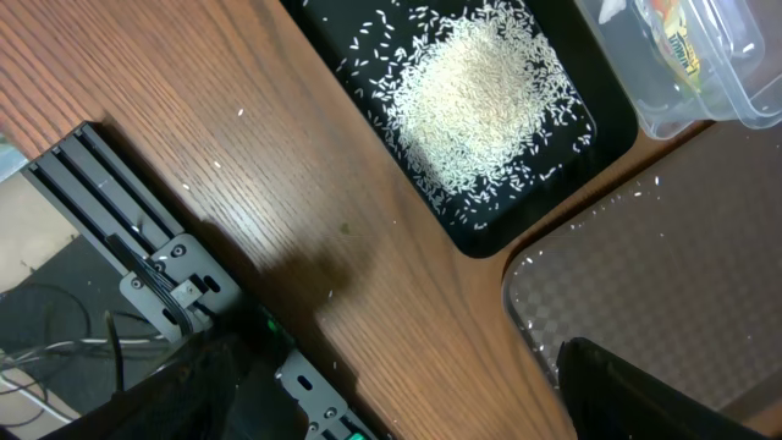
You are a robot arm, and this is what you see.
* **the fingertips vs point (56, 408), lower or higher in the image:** Higher.
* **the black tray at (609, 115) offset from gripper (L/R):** Right: 18.6 cm.
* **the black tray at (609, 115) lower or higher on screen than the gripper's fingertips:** Higher.
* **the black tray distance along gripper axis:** 27.7 cm.
